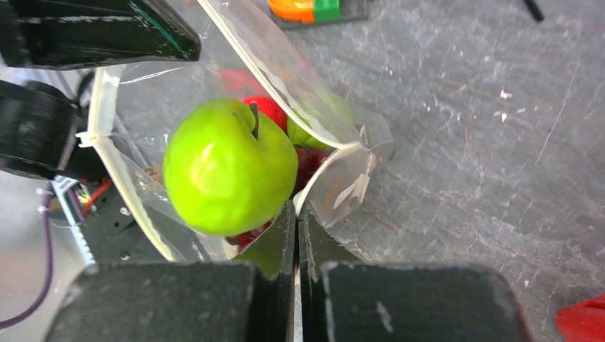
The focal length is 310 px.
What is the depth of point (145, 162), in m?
0.385
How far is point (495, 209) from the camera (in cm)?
28.8
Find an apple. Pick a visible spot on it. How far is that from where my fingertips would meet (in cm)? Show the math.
Where the fingertips would meet: pixel (297, 206), depth ≈ 15.0 cm
Apple: pixel (229, 167), depth ≈ 15.6 cm
Ahead = object depth - fingertip depth = 15.6 - 15.0 = 0.6 cm
Right of the fingertips ≈ -3.5 cm
Down from the fingertips ≈ -1.9 cm
Distance = √(ahead² + right² + down²) = √(0.6² + (-3.5)² + (-1.9)²) = 4.0 cm
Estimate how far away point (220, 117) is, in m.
0.165
